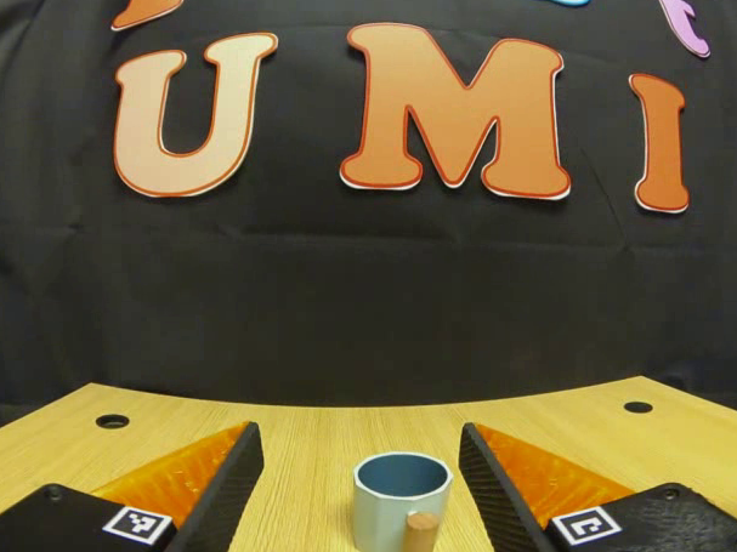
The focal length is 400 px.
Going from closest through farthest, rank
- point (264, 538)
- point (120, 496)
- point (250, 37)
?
1. point (120, 496)
2. point (264, 538)
3. point (250, 37)

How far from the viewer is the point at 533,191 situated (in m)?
0.68

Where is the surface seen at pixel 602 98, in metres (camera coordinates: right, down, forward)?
(0.542, -0.449, 0.681)

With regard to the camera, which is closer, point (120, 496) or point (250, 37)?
point (120, 496)

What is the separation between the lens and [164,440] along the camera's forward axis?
0.52m

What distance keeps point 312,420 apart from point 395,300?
0.980ft

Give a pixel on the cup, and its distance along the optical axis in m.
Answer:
(401, 505), 0.285 m

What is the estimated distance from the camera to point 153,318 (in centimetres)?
70.8

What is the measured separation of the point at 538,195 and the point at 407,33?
461mm

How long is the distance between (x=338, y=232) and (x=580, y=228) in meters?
0.50

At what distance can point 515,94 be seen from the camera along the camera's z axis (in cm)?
66.1

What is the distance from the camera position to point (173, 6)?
0.64 metres

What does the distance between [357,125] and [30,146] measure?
0.79 metres

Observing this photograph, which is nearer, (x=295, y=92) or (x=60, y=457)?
(x=60, y=457)

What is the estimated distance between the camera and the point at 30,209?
2.062ft

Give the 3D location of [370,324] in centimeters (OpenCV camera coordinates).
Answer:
(0.5, 10.4, 72.3)

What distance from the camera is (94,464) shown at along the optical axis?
402 mm

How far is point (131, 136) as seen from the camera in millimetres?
668
